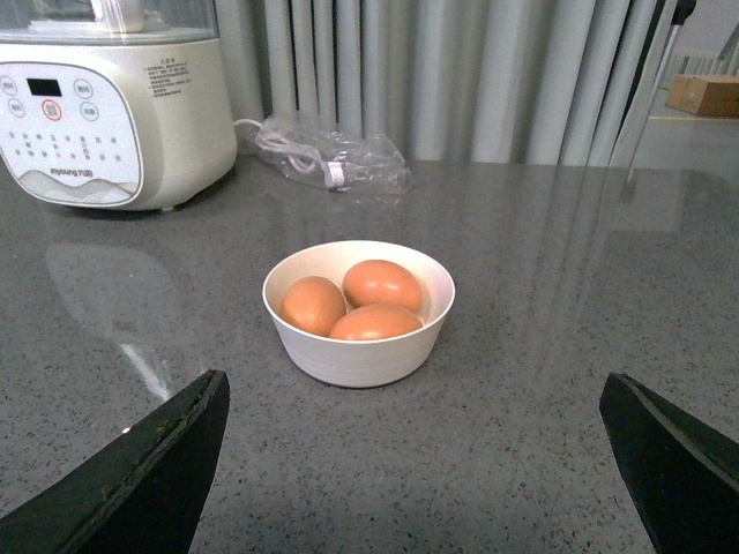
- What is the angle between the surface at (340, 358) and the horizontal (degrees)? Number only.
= 74
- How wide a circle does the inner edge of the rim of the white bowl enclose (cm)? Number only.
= 11.2
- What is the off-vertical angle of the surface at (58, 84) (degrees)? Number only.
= 1
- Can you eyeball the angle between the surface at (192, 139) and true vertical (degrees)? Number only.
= 2
